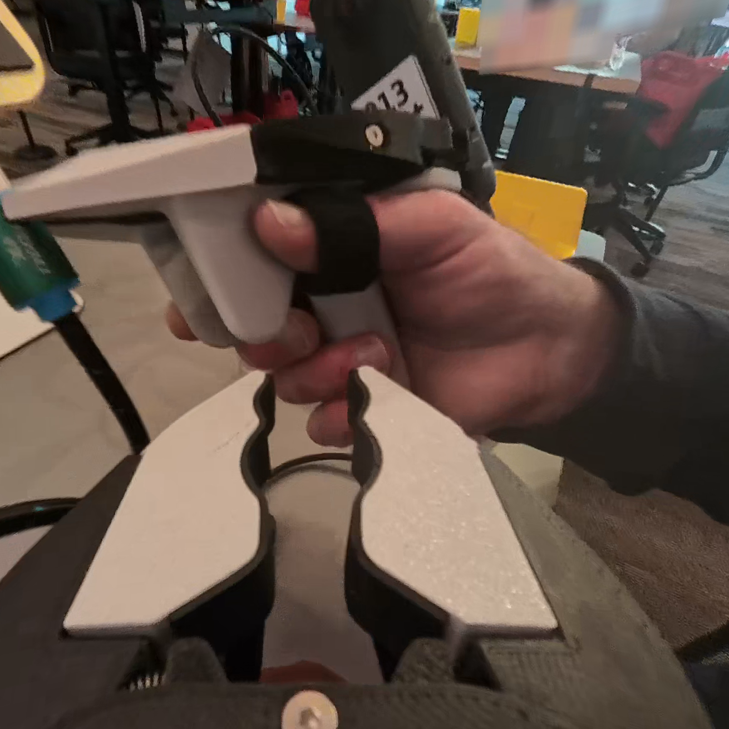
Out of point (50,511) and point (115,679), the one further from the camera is point (50,511).
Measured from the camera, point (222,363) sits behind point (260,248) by 0.220 meters.
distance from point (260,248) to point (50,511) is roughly 0.103 meters
